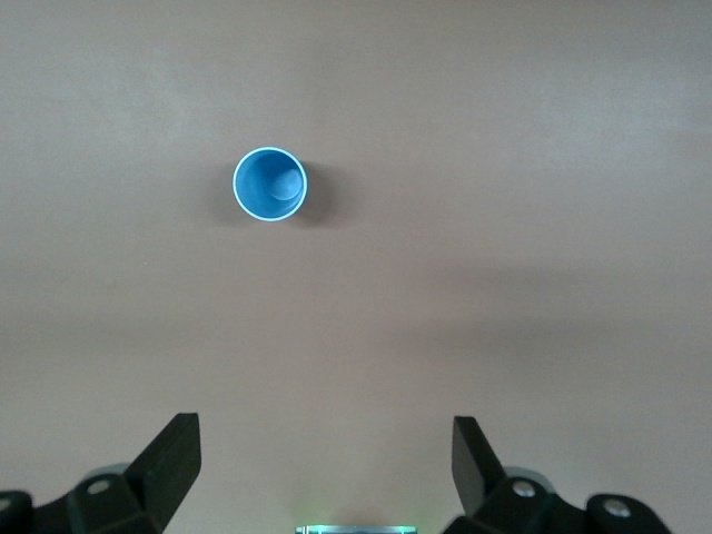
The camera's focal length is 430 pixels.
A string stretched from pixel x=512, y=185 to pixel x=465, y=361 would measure 25.6 centimetres.
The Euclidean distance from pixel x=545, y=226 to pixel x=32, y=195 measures 68.3 centimetres.
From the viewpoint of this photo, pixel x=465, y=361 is 62.5 centimetres away.
